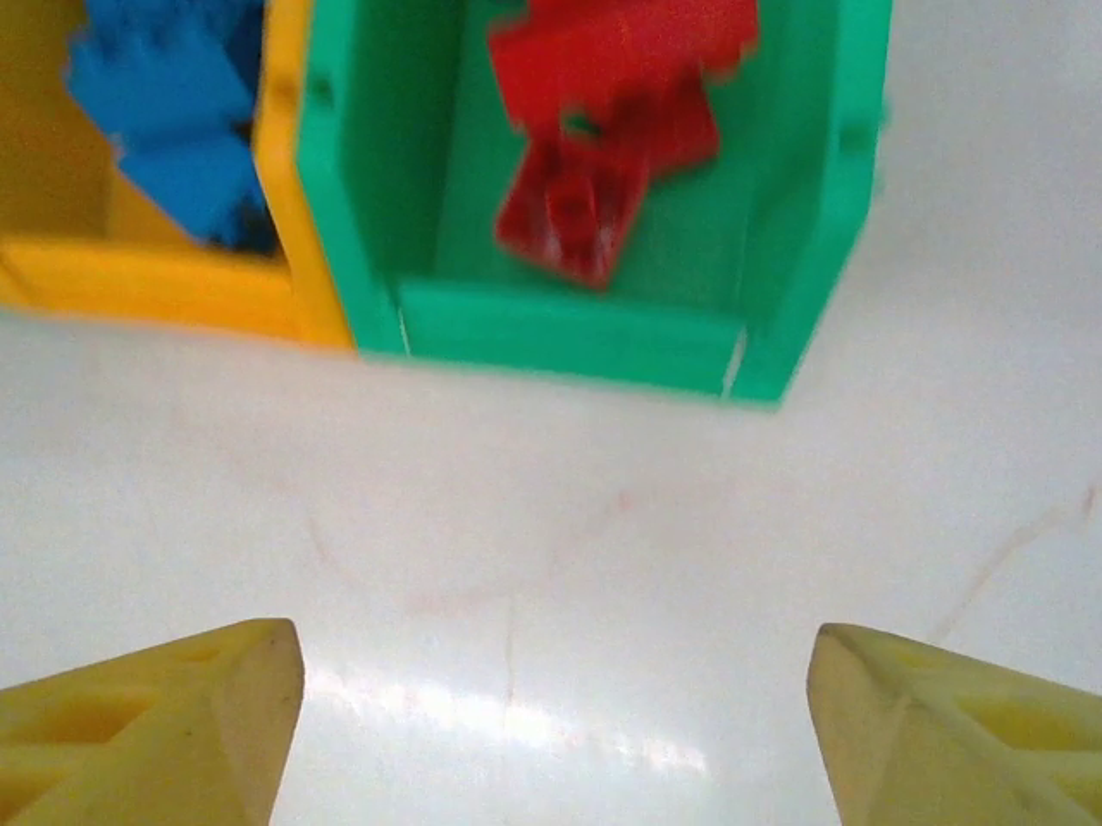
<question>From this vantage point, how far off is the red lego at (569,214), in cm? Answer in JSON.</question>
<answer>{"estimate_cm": 17.6}</answer>
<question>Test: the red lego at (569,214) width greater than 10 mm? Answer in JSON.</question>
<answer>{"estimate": true}</answer>
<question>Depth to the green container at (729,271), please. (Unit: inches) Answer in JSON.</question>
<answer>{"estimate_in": 8.3}</answer>
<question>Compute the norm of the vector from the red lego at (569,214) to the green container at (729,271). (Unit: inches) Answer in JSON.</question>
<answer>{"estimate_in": 2.4}</answer>
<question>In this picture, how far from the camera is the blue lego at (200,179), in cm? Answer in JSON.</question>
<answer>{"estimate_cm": 19.8}</answer>
